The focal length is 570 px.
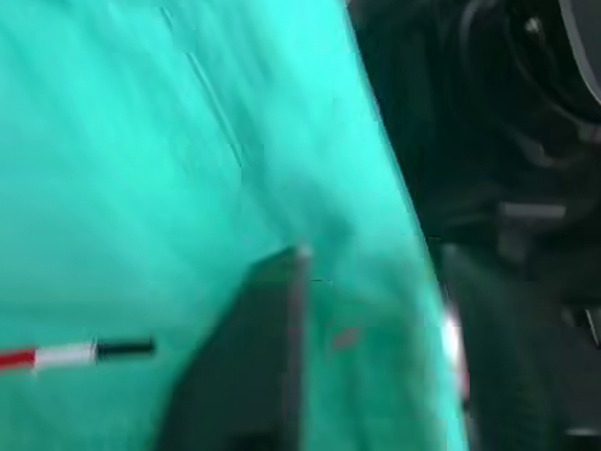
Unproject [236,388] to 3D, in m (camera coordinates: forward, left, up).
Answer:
(0.069, 0.008, -0.020)

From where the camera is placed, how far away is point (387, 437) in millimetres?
99

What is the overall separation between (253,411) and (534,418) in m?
0.033

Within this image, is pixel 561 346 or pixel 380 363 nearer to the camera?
pixel 561 346

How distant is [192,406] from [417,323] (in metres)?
0.042

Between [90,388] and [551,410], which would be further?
[90,388]

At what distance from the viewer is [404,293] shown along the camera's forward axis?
96 mm

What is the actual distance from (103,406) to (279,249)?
0.039 meters

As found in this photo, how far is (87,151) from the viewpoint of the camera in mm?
100

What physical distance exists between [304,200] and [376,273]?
0.018 metres

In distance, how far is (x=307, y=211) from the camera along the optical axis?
0.338 feet

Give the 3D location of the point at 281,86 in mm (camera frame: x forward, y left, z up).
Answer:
(103, 3, 25)

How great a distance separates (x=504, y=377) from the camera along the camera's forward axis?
7.4cm

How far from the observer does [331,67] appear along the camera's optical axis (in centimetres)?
10.4

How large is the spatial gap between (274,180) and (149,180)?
0.022 metres

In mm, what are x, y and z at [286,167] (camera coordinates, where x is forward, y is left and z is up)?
(104, 3, 11)

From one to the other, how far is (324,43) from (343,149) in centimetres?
2.0

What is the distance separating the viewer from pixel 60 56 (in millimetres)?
100

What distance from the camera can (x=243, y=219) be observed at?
107mm

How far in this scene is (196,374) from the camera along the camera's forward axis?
0.073m
